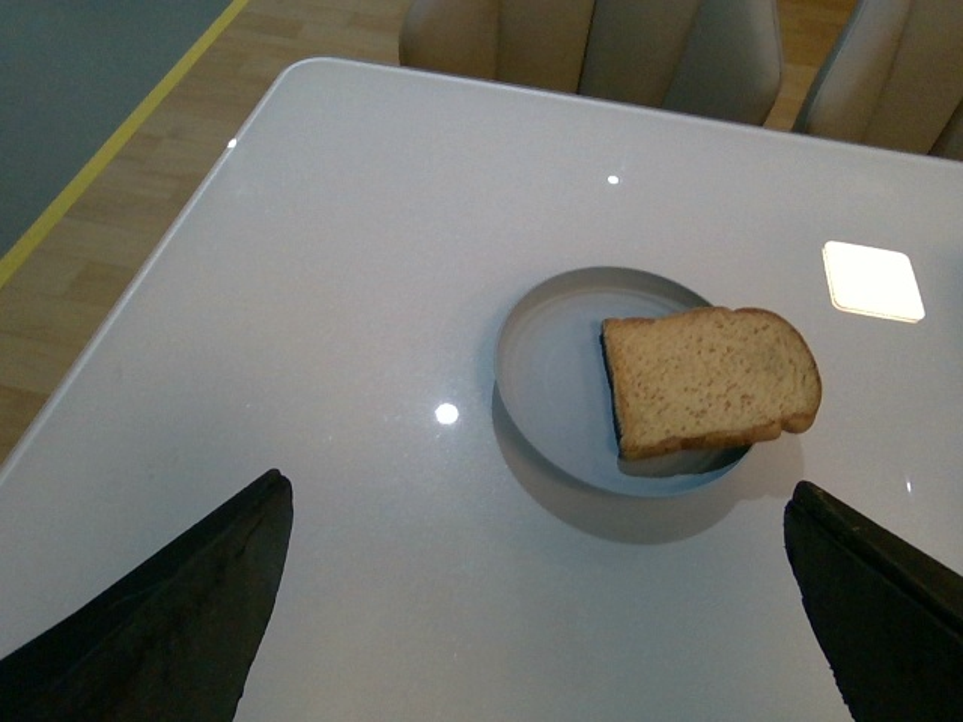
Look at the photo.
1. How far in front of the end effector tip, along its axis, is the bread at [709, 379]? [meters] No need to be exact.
0.29 m
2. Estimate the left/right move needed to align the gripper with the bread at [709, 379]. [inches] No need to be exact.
6 in right
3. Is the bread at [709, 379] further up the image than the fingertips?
yes
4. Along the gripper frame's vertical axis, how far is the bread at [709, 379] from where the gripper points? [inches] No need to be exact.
6 in down
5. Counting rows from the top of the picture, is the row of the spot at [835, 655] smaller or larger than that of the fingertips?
larger
